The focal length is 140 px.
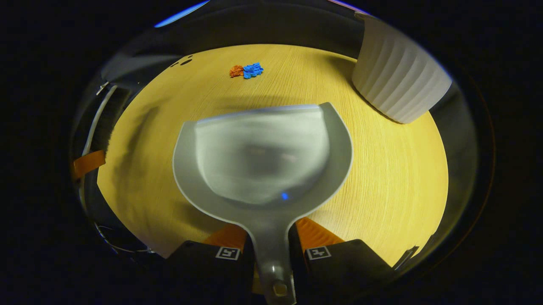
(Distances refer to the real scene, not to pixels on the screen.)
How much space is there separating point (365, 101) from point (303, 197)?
0.782ft

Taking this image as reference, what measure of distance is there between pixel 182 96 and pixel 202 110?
0.332 ft

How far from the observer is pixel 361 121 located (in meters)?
0.183

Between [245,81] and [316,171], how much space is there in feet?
0.735

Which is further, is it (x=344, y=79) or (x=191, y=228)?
(x=344, y=79)

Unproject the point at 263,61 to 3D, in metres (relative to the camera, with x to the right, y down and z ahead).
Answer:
(-0.023, -0.267, 0.257)

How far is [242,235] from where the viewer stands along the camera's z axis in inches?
3.66

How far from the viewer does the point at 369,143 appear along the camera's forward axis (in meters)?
0.168

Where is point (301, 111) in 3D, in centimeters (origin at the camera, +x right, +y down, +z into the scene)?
(4.0, -6.9, 17.3)

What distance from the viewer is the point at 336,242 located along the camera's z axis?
7.3 centimetres

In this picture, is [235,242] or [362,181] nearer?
[235,242]

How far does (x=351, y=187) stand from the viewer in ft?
0.481

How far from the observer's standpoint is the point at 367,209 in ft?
0.440

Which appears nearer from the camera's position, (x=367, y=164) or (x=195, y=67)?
(x=367, y=164)

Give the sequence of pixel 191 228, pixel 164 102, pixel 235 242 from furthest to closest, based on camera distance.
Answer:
pixel 164 102, pixel 191 228, pixel 235 242

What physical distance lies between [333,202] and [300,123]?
4.82 inches

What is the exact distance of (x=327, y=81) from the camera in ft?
0.721

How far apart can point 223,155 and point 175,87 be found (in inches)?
11.51

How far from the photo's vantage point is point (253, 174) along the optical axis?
158 mm

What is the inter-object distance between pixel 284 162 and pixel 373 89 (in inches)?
8.62

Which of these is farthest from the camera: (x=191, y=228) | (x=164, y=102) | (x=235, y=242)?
(x=164, y=102)

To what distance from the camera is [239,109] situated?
19.8 centimetres

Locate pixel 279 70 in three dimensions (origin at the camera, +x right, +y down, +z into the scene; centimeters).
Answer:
(1.6, -20.6, 23.6)
